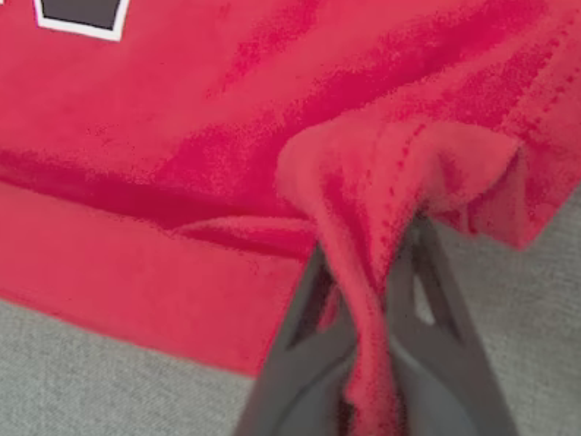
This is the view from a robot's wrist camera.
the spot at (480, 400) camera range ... 7 cm
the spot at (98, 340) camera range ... 20 cm
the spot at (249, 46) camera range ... 17 cm
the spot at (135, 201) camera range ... 19 cm
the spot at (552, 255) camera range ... 13 cm
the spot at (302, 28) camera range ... 16 cm
